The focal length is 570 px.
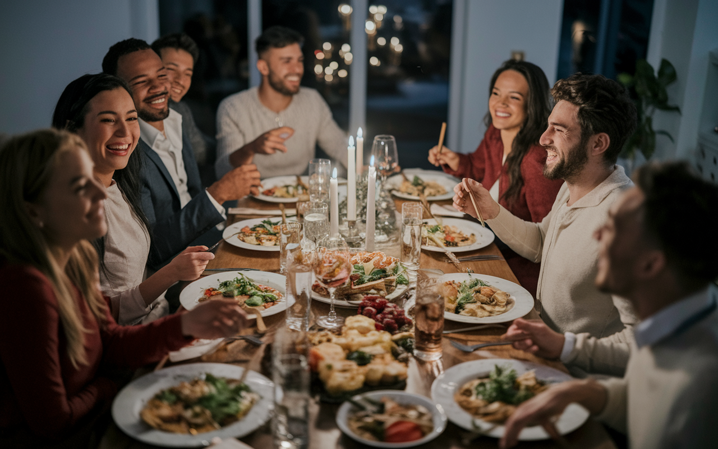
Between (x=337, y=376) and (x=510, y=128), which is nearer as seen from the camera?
(x=337, y=376)

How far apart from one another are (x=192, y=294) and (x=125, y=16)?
12.5ft

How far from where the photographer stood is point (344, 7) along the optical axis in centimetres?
500

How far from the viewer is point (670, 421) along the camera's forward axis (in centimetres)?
94

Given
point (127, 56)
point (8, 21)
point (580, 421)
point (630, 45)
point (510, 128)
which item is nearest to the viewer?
point (580, 421)

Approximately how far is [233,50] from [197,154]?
179 cm

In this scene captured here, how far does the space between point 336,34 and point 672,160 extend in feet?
14.6

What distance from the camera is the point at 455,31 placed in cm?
505

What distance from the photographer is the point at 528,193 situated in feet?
8.28

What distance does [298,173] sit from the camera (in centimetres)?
366

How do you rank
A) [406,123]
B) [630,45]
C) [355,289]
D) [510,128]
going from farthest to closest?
[406,123] > [630,45] > [510,128] > [355,289]

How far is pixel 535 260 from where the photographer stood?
7.35 feet

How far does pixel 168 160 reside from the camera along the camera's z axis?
280 centimetres

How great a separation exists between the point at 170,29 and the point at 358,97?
174 centimetres

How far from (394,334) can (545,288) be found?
0.72m

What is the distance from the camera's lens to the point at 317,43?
205 inches

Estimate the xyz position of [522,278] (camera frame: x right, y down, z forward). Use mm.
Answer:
(654, 217, 2299)

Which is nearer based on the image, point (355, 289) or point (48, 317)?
point (48, 317)

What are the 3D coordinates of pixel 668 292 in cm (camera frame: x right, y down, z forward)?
(53, 12, 98)

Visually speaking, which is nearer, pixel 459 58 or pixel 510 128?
pixel 510 128

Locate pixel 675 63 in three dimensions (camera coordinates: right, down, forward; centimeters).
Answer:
(230, -117, 418)

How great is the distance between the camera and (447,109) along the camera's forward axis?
5.54 m

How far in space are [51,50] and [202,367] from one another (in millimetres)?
3870
